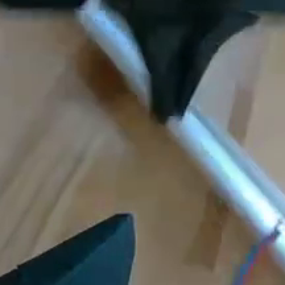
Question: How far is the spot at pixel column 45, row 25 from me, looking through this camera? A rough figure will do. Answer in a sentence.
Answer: From the viewpoint of this photo, the spot at pixel column 45, row 25 is 13 in away.

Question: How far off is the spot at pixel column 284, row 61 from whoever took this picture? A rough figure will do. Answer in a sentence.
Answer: The estimated depth of the spot at pixel column 284, row 61 from the camera is 15 in.

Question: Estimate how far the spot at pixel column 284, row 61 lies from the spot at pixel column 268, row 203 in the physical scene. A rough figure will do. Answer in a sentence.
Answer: In the real scene, the spot at pixel column 268, row 203 and the spot at pixel column 284, row 61 are separated by 7 in, point to point.

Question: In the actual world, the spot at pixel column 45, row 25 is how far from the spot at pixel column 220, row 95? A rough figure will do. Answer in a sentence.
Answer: The segment joining the spot at pixel column 45, row 25 and the spot at pixel column 220, row 95 has a length of 5 in.

